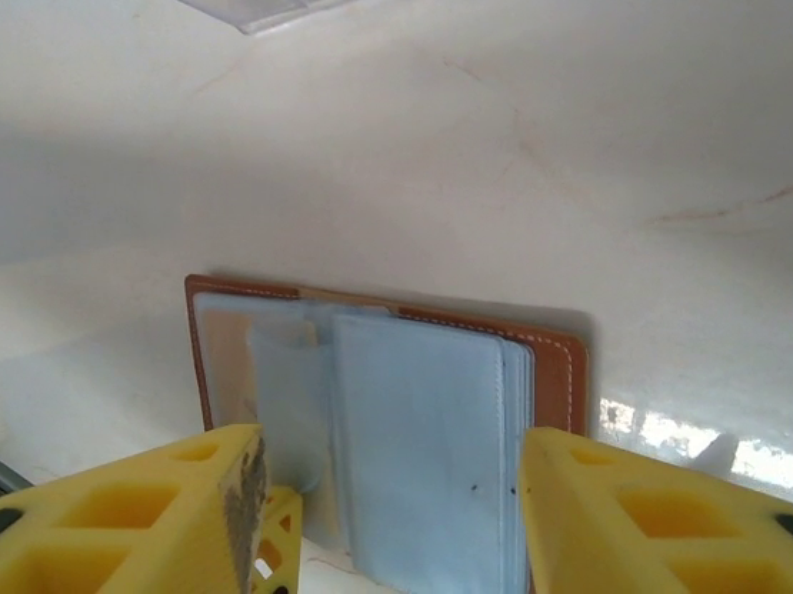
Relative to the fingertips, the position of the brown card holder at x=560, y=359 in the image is higher.
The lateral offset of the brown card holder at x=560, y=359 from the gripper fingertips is 44 mm to the right.
